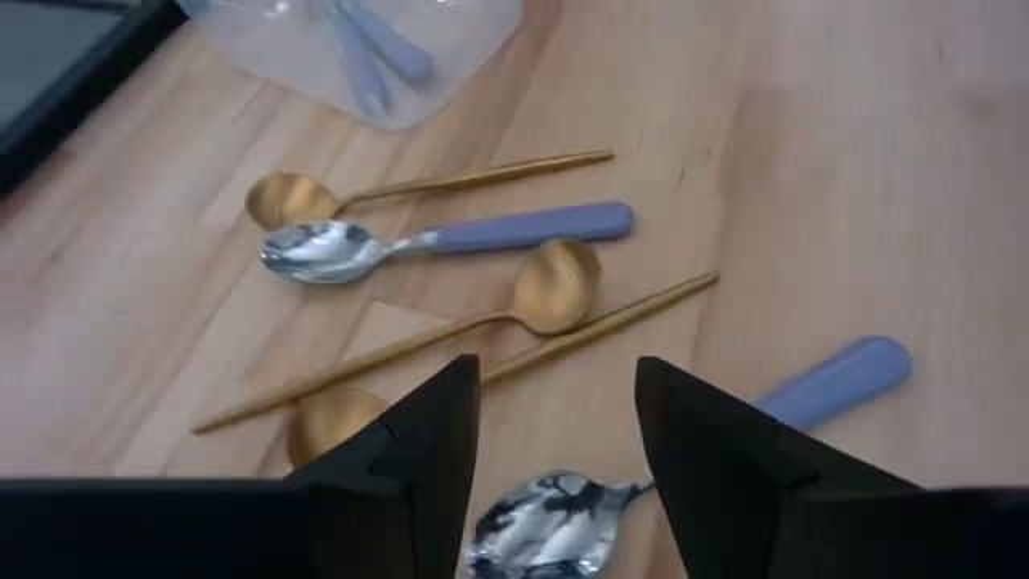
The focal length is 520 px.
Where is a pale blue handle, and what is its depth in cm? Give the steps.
Position in the image: (865, 369)
Edges: (823, 363), (846, 409)
Size in pixels = sqrt((846 - 823)^2 + (409 - 363)^2) = 51 px
Actual size: about 1.7 cm
Distance from the camera = focal length * actual size / size in pixels = 520 * 1.7 / 51 = 17.3 cm
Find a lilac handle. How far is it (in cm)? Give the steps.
Position in the image: (595, 222)
Edges: (438, 241), (632, 217)
Size in pixels = sqrt((632 - 438)^2 + (241 - 217)^2) = 195 px
Actual size: about 8.6 cm
Distance from the camera = focal length * actual size / size in pixels = 520 * 8.6 / 195 = 22.9 cm
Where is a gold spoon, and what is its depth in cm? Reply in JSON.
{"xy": [291, 200], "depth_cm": 24.8}
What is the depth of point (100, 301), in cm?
25.2
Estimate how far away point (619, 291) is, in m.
0.219
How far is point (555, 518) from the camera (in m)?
0.163
